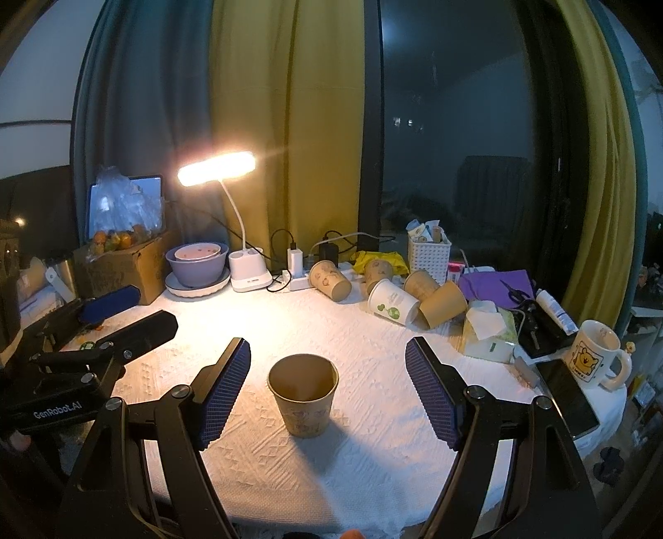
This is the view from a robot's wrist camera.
Looking at this photo, what's the depth of the cup @ <302, 393>? Give it in cm.
Answer: The depth is 27.5 cm.
Which one is deeper in the image, the lit desk lamp @ <218, 167> or the table @ <373, 468>?
Answer: The lit desk lamp is more distant.
If you measured from the camera, would point <166, 199> or the toppled paper cups @ <397, 297> be closer?
Answer: The toppled paper cups @ <397, 297>, by the look of it.
Point <251, 389> vs point <421, 361>, which is nearer the lens?
Answer: Point <421, 361> sits closer.
Next, the distance between the lit desk lamp @ <218, 167> and the cup @ <302, 393>. Give it in cm.
Answer: It comes to 40.7 cm.
